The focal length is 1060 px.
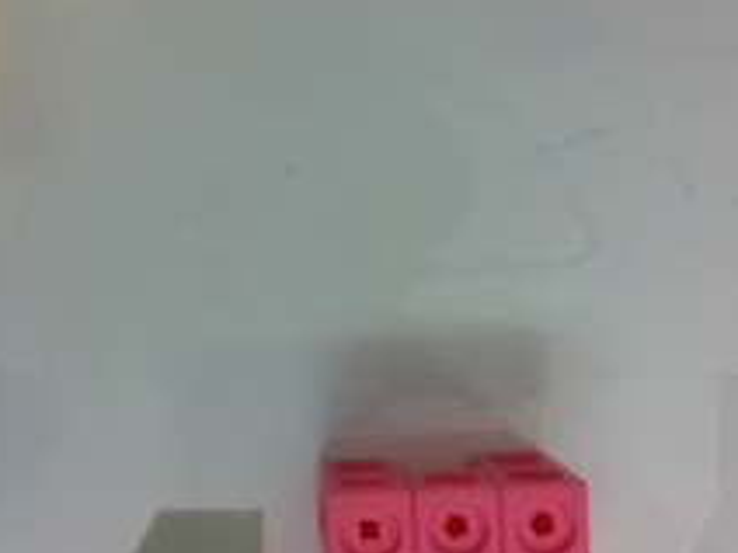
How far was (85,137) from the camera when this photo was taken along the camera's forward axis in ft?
0.90

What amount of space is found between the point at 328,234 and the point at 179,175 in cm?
4.2

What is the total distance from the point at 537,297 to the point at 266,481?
0.281 ft

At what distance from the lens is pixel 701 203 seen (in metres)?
0.29

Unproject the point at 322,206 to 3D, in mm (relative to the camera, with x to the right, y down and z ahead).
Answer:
(-12, -18, 278)

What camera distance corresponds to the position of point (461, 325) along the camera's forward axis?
0.28m

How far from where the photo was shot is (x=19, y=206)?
27.1cm

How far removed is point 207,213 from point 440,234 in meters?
0.06

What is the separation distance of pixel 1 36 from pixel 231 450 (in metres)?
0.12

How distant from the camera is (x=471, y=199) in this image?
28.1cm

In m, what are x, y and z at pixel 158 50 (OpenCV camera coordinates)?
(-0.055, -0.059, 0.275)

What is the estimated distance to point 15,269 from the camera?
0.27 meters

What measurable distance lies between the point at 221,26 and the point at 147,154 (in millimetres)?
39

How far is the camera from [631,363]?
284 mm

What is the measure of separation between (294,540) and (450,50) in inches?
5.28

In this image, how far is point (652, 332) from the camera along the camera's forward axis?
0.935 ft

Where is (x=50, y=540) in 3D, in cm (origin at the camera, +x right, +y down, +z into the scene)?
(-8.1, 6.8, 27.1)

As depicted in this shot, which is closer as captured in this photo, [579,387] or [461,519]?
[461,519]

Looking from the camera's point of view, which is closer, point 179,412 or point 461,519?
point 461,519

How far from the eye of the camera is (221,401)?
0.28 meters
